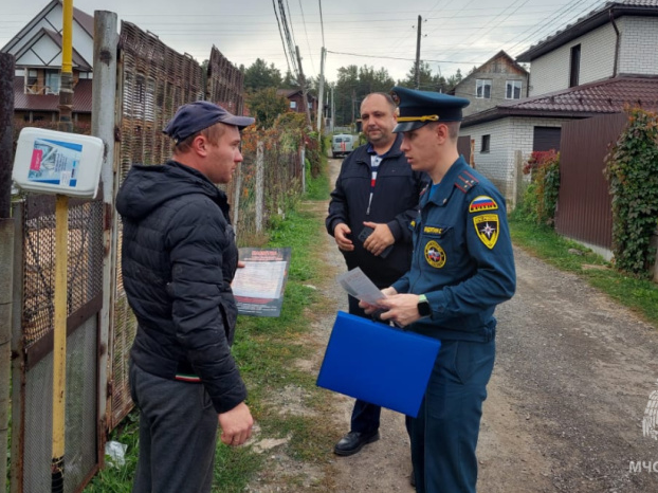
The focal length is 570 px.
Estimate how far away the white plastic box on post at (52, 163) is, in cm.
198.5
